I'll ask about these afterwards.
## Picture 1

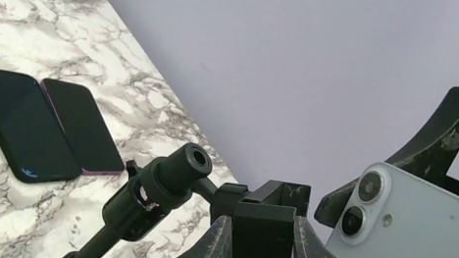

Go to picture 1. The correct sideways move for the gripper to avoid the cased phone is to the left.
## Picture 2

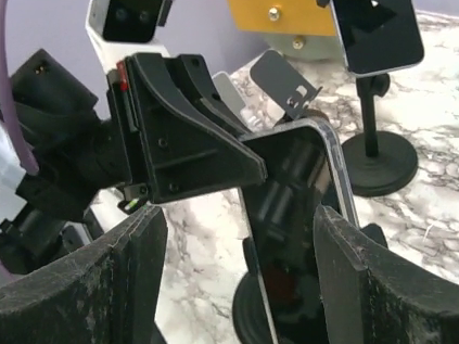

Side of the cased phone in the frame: right.
